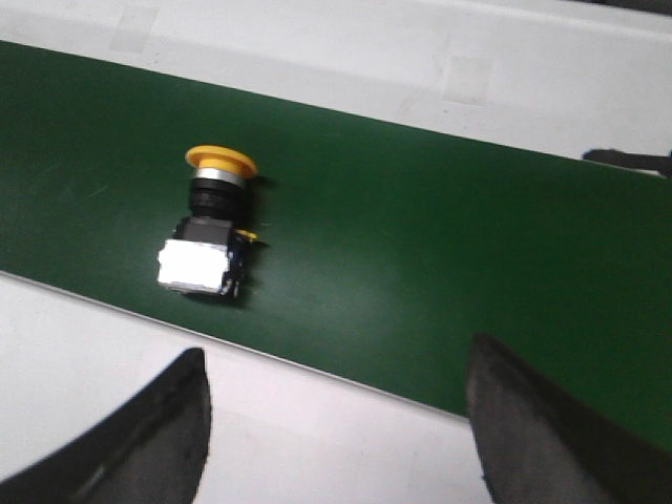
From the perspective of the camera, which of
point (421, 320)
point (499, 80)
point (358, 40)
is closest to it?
point (421, 320)

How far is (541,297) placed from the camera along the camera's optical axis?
0.881ft

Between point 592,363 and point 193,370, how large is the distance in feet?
0.730

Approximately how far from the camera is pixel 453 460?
1.024 ft

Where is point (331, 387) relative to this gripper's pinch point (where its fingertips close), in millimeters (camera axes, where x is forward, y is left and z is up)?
(215, 4, -63)

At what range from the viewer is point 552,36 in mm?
400

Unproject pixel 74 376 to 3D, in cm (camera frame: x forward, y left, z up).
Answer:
(34.7, 17.2, -9.1)

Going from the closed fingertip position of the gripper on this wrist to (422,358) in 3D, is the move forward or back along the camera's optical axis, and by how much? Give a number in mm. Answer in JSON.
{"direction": "forward", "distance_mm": 148}

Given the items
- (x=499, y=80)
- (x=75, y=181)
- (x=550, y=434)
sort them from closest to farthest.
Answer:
(x=550, y=434)
(x=75, y=181)
(x=499, y=80)

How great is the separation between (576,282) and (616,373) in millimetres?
47

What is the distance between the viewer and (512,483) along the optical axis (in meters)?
0.092

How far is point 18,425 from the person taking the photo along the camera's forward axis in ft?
1.114

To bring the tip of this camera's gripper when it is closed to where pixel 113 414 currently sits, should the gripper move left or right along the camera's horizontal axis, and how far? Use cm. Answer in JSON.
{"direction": "left", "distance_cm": 3.9}

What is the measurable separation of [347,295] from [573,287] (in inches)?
4.61

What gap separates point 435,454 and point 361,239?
140 millimetres

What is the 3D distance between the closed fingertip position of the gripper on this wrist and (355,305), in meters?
0.160

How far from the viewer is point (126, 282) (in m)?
0.292

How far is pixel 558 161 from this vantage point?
0.291 meters

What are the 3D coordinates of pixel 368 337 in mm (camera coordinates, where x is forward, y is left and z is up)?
(270, -19, -51)

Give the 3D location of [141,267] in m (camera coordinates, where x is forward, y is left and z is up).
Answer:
(0.294, 0.108, -0.016)

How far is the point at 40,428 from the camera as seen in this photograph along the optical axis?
33.8 cm

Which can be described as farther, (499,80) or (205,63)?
(205,63)

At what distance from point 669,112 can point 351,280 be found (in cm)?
26.8

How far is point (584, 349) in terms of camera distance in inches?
10.19

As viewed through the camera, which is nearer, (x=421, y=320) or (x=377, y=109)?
(x=421, y=320)

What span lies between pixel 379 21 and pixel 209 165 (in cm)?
21.9

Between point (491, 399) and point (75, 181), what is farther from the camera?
point (75, 181)
